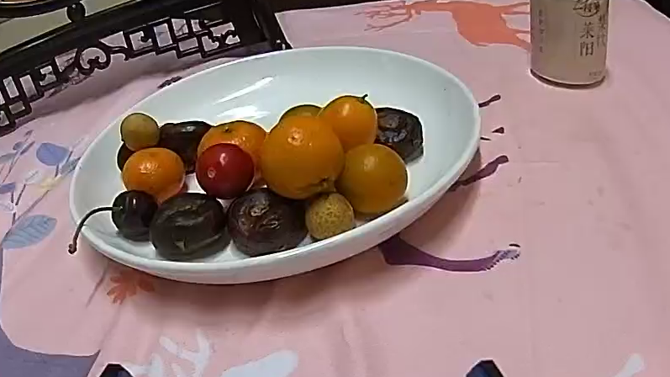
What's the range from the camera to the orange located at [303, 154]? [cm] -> About 23.7 centimetres.
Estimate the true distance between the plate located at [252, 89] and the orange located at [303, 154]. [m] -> About 0.186 metres.
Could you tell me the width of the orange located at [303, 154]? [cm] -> About 4.0 centimetres.
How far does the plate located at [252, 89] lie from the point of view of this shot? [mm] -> About 401 millimetres.
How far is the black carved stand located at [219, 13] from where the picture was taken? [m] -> About 0.492 metres.
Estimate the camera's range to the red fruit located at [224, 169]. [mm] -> About 262 millimetres.
